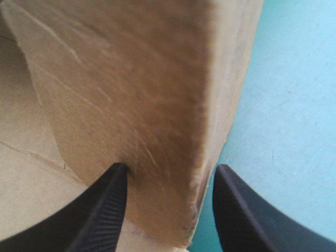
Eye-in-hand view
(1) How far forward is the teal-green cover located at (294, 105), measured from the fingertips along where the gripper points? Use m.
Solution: 0.09
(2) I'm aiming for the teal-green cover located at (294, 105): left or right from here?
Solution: right
